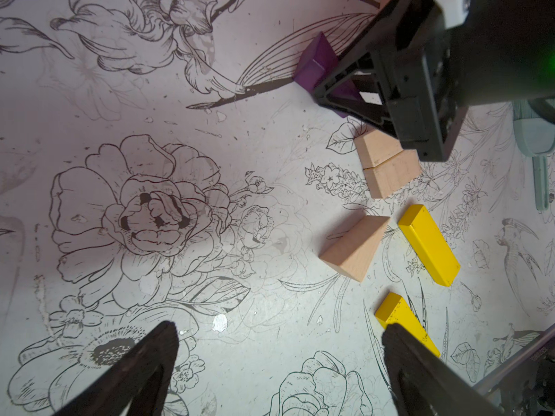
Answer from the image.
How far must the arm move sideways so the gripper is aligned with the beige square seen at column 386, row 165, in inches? right by 3.9 in
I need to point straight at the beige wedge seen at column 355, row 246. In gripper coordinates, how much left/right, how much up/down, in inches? right by 2.4 in and down by 1.1 in
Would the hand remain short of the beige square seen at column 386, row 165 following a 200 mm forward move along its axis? no
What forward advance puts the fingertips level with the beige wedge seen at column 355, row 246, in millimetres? around 95 mm
